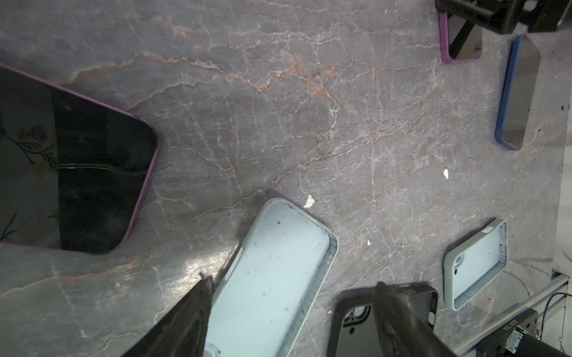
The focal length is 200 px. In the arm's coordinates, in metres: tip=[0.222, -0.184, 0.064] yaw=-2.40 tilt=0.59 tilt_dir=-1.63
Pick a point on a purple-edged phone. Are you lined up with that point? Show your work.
Purple-edged phone: pixel (459, 32)
Going straight down, the gripper lands at: (255, 245)
Gap right in the picture: about 0.222 m
Gap up in the picture: about 0.189 m
Picture right, in the arm's axes = (cos(yaw), sin(yaw)) = (cos(-2.40), sin(-2.40)) = (-0.737, -0.675)
Picture up, in the arm's axes = (-sin(yaw), cos(yaw)) = (0.675, -0.737)
Move = gap right * picture right + gap up * picture up = 0.222 * (-0.737, -0.675) + 0.189 * (0.675, -0.737) = (-0.036, -0.289) m
New position = tip + move = (0.222, -0.184) + (-0.036, -0.289) = (0.186, -0.473) m
Length of the move = sqrt((-0.036)^2 + (-0.289)^2) = 0.291 m
Lined up (within 0.02 m)? 0.291 >= 0.02, so no
